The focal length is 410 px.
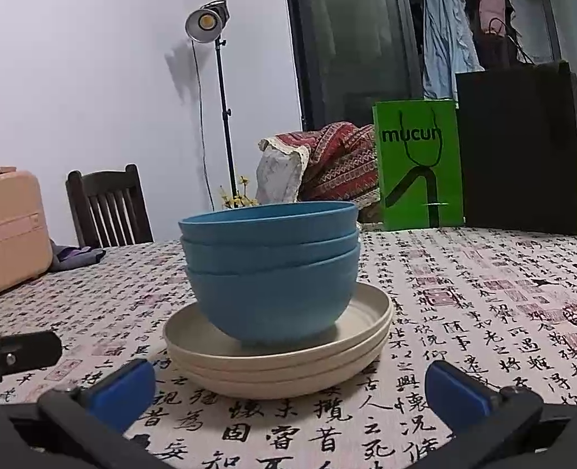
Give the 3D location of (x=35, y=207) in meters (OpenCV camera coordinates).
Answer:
(-0.553, -0.068, 0.787)

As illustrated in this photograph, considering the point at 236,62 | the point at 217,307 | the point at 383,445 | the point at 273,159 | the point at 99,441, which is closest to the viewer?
the point at 99,441

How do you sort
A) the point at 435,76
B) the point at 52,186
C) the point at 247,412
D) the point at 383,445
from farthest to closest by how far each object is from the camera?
the point at 435,76 > the point at 52,186 > the point at 247,412 > the point at 383,445

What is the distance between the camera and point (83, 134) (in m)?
1.256

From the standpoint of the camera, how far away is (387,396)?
0.912ft

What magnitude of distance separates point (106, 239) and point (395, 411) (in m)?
1.239

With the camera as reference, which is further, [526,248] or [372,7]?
[372,7]

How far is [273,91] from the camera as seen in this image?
7.161 feet

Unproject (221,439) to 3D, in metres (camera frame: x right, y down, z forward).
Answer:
(-0.045, 0.134, 0.246)

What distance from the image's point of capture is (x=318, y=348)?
275 millimetres

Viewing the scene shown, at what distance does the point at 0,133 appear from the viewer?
0.873m

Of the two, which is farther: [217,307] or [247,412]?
[217,307]

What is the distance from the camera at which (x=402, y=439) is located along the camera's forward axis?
0.226 m

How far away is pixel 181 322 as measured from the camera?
0.362 metres

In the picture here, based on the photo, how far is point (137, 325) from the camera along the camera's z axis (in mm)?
465

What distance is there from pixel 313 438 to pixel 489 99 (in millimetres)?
769

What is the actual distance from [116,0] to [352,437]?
1.808m

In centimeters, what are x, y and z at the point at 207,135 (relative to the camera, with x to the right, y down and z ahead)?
(-42.3, -52.4, 210.5)

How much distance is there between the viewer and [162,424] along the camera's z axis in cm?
26.6

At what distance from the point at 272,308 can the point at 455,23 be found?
9.839 feet

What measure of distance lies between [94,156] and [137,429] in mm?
1274

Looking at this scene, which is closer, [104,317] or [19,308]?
[104,317]

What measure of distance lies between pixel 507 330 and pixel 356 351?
0.573 feet
